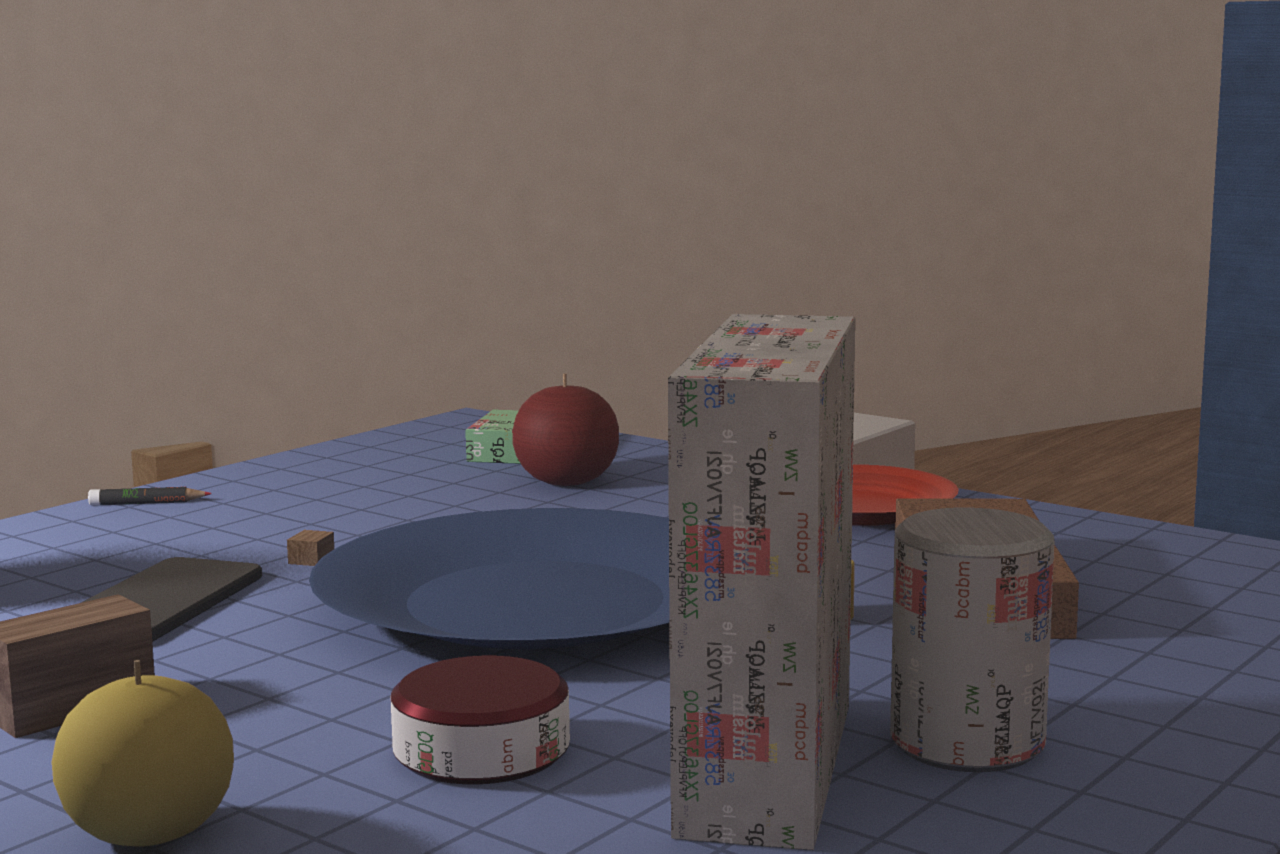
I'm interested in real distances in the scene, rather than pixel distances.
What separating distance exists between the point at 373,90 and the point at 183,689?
295.2 centimetres

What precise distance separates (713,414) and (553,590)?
1.303 ft

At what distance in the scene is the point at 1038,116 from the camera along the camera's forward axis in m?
4.45

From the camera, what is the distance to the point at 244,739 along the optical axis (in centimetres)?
86.7

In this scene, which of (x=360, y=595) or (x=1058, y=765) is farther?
(x=360, y=595)

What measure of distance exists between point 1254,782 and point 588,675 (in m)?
0.34

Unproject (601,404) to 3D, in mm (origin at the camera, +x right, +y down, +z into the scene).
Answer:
(-29, -17, 1335)

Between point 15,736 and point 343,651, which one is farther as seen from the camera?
point 343,651

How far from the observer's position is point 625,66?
384.5 cm

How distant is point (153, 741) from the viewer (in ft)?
2.37

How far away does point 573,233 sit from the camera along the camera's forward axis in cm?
385.7

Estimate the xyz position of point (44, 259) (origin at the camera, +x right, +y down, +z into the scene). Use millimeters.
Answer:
(-1124, -316, 3316)

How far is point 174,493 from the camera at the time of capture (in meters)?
1.31

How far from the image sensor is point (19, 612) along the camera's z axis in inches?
41.91

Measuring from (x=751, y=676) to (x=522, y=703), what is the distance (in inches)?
5.28

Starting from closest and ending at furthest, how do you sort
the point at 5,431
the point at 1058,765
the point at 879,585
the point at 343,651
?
the point at 1058,765 < the point at 343,651 < the point at 879,585 < the point at 5,431

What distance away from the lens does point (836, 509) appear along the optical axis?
79.0cm
